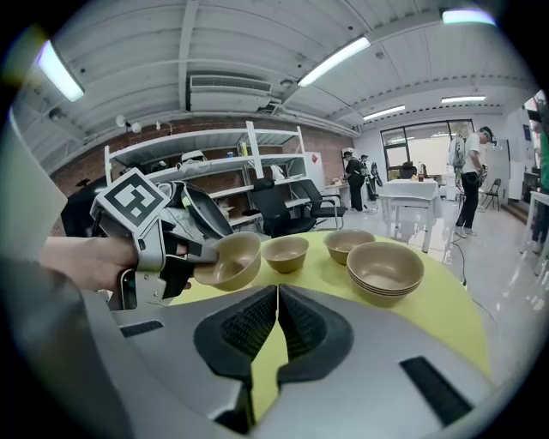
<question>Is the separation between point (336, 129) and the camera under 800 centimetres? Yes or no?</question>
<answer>Yes</answer>
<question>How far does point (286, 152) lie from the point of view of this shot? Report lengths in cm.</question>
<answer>The camera is 280.9 centimetres from point (286, 152).</answer>
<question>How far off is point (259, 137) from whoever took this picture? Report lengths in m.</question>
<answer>2.015 metres.</answer>
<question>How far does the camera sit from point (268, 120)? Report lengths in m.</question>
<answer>About 2.490 metres from the camera.</answer>
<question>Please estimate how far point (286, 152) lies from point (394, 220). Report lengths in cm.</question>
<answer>About 263.1 centimetres.</answer>
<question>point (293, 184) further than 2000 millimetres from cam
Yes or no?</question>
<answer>Yes</answer>
